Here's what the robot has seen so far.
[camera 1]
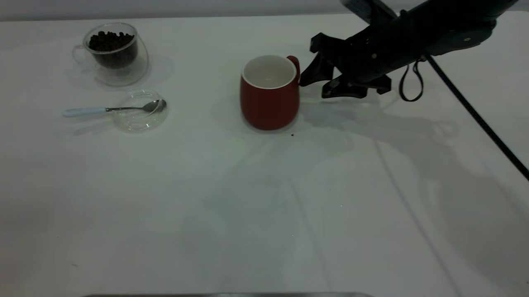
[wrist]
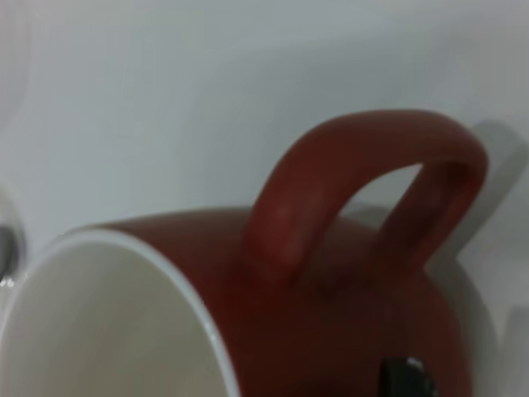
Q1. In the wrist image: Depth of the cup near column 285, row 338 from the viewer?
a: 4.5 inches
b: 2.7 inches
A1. a

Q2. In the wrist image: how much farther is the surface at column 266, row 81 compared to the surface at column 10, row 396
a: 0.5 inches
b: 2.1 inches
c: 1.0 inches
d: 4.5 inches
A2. b

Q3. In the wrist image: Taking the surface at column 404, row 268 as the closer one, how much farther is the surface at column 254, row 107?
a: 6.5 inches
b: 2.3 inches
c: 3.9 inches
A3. b

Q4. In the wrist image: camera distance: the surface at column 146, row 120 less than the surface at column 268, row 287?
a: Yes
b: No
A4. b

